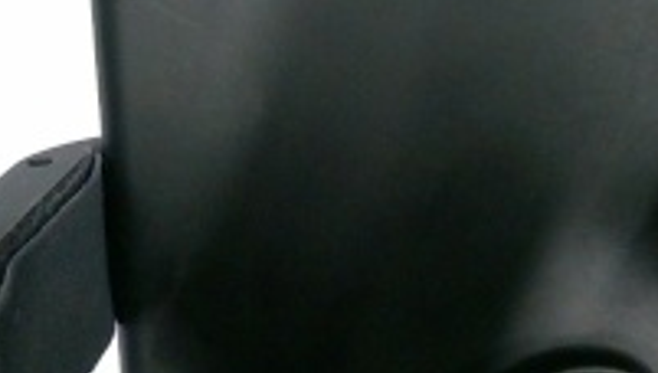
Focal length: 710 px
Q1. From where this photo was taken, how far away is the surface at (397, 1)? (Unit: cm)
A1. The depth is 8.0 centimetres.

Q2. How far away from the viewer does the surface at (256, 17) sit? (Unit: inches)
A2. 3.1 inches, roughly.

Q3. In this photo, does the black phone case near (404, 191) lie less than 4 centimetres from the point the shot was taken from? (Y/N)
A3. N

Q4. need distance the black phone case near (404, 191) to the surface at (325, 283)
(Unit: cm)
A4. I'd say 1.5 centimetres.

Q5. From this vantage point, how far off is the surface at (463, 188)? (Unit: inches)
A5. 3.4 inches, roughly.

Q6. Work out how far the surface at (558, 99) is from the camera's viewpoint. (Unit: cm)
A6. 8.3 centimetres or so.

